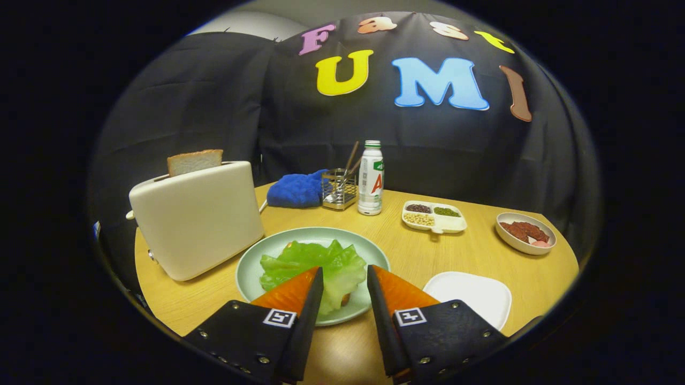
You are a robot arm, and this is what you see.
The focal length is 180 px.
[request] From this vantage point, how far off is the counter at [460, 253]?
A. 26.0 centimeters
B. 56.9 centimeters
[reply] A.
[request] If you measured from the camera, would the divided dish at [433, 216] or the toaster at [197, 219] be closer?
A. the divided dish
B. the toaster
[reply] B.
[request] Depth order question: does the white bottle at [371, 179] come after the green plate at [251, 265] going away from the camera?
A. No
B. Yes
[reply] B.
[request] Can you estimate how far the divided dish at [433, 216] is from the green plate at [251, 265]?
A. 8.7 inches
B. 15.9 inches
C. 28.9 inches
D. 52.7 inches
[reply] B.
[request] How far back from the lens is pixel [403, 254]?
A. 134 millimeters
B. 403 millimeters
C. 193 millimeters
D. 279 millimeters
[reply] D.
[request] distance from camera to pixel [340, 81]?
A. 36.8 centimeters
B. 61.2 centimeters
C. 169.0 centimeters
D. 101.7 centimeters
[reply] B.
